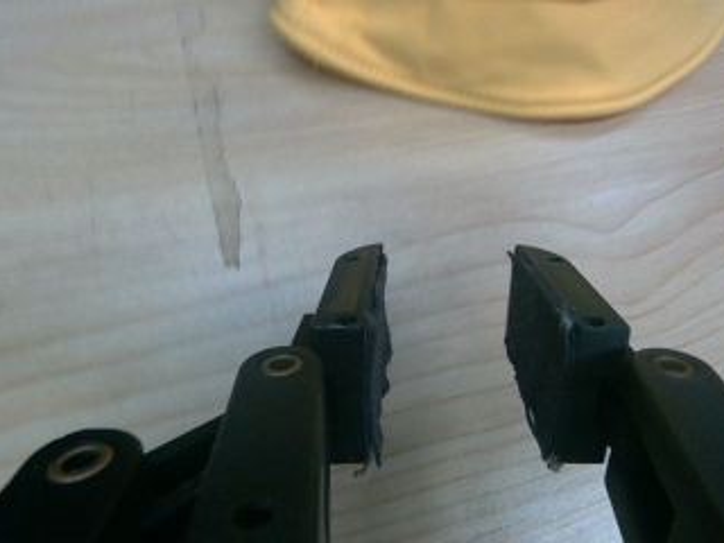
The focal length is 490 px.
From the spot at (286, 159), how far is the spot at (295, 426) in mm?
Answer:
122
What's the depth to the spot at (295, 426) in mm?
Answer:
62
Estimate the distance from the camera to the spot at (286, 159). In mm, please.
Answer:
169
